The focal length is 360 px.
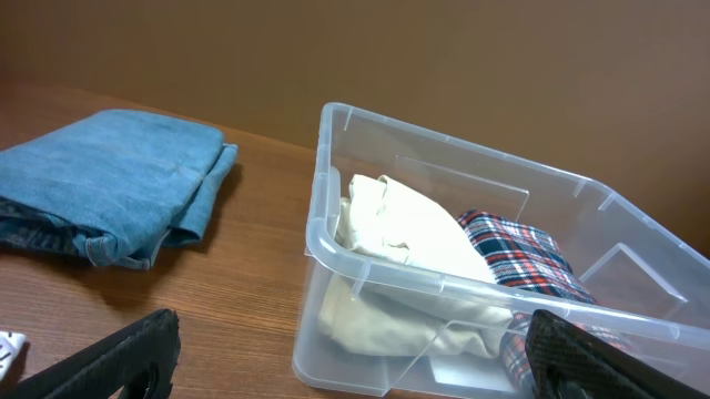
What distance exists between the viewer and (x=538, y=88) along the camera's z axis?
0.574 metres

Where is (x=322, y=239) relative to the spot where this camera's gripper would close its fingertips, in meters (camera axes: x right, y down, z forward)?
(-0.017, -0.013, 0.096)

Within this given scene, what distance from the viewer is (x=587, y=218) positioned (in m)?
0.467

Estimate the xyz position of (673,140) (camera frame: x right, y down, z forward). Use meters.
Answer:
(0.571, -0.108, 0.640)

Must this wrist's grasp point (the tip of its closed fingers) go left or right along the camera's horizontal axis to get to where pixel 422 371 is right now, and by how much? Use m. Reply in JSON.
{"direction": "right", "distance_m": 0.049}

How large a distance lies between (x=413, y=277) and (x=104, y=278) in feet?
0.812

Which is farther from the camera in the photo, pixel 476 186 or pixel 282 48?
pixel 282 48

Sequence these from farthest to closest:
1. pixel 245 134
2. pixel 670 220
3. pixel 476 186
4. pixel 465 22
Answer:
pixel 670 220 > pixel 245 134 > pixel 465 22 > pixel 476 186

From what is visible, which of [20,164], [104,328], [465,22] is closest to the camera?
[104,328]

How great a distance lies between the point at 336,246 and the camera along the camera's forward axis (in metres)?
0.191

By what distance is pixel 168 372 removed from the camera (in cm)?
9.1

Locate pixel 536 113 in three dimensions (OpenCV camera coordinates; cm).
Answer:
(30.1, -14.5, 59.9)

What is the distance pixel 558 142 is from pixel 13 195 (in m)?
0.717

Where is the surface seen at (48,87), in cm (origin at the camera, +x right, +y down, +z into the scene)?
(-44.3, -16.3, 51.2)

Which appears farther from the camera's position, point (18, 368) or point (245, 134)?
point (245, 134)

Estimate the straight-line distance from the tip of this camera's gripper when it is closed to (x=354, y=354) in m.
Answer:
0.162

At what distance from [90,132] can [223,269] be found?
0.706 ft

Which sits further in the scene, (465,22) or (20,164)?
(465,22)

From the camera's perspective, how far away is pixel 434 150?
42.8 cm

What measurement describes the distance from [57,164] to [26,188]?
0.049 metres

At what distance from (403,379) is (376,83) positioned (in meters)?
0.430

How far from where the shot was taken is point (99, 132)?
1.247 feet

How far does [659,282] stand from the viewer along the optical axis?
1.173ft

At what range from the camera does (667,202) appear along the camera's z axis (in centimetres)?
71.8

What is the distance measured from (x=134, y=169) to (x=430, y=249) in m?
0.288

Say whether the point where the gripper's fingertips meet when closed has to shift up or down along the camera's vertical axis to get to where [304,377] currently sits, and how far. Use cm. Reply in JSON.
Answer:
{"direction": "down", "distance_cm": 9.2}

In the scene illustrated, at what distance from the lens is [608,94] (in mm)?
586
